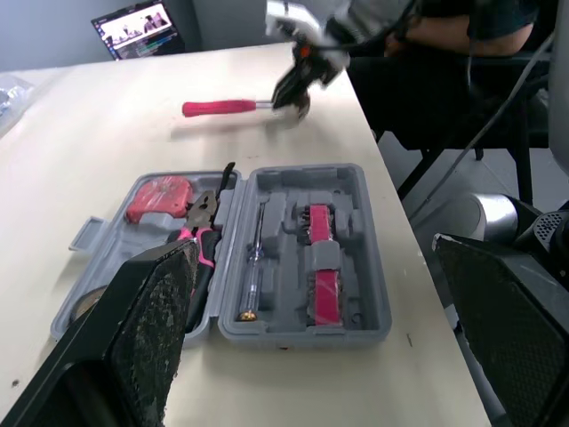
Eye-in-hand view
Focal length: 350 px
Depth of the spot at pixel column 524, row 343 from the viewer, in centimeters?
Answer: about 6.5 centimeters
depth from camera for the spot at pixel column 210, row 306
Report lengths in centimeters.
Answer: about 24.8 centimeters
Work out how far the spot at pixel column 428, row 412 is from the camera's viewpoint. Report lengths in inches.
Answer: about 8.1 inches
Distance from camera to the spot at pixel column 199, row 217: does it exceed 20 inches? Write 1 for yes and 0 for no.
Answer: 0
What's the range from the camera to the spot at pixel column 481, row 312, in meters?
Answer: about 0.080 meters
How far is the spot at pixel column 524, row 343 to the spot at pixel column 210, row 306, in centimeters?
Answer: about 21.2 centimeters
